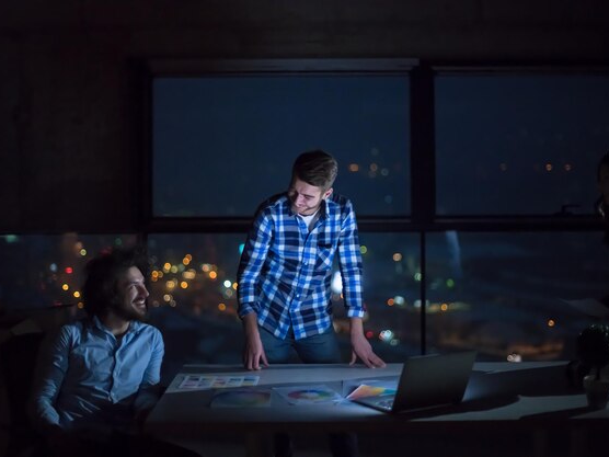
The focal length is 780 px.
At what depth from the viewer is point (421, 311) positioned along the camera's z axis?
406 cm

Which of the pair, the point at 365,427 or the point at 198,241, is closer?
the point at 365,427

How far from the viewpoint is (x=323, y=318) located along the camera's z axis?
10.00ft

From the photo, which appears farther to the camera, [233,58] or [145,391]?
[233,58]

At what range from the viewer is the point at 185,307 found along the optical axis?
446 centimetres

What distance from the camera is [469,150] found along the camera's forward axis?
457 cm

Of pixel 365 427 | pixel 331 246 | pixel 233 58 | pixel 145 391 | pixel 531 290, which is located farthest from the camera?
pixel 531 290

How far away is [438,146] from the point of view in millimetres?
4159

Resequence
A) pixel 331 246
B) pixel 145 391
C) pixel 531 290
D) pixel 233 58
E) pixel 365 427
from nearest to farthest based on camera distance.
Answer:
1. pixel 365 427
2. pixel 145 391
3. pixel 331 246
4. pixel 233 58
5. pixel 531 290

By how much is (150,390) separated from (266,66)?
2.03 meters

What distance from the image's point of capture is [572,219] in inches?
163

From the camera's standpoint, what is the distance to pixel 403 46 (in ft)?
13.2

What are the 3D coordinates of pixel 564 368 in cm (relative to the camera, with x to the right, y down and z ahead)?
(89, 48, 266)

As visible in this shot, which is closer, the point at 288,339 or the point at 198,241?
the point at 288,339

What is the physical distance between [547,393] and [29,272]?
9.58 ft

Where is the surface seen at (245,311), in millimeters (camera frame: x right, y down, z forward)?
(-212, 301, 2824)

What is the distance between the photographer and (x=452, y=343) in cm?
3309

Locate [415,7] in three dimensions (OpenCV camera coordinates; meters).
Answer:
(0.57, -1.14, 4.03)

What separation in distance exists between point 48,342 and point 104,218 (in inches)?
64.4

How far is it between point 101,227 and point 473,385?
230 cm

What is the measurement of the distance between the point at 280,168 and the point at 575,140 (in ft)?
5.86

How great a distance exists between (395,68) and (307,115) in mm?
804

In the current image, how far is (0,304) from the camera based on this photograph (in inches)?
157
